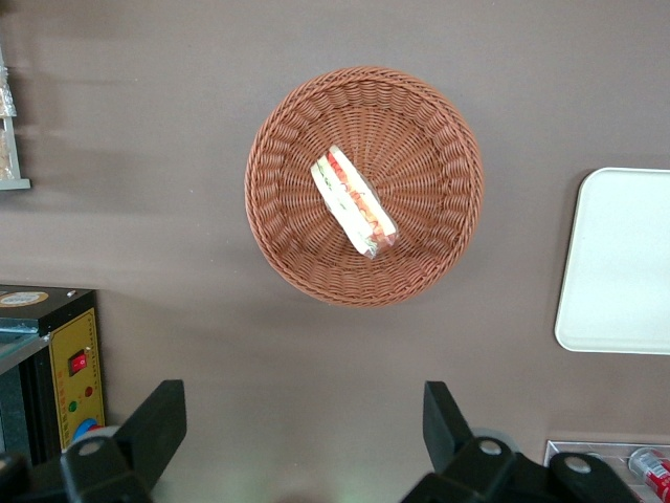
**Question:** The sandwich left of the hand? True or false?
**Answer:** False.

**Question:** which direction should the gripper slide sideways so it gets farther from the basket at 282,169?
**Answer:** right

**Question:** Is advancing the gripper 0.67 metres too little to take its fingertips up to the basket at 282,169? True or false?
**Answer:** False.

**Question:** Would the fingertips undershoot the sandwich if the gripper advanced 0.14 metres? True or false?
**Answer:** True.

